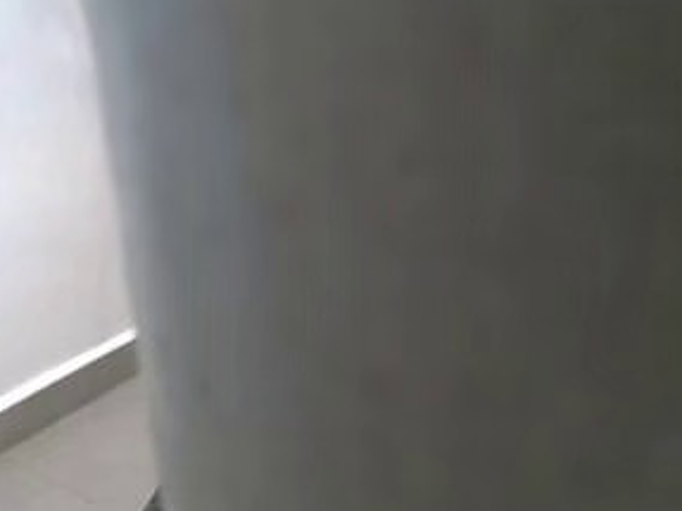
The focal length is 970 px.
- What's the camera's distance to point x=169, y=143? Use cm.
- 5.9 cm
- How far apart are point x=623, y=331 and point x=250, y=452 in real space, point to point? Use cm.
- 2.5 cm
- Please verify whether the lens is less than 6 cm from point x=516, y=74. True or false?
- true
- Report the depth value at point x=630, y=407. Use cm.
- 5.2 cm
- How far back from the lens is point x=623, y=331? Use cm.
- 5.1 cm
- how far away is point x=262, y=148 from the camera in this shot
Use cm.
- 5.4 cm
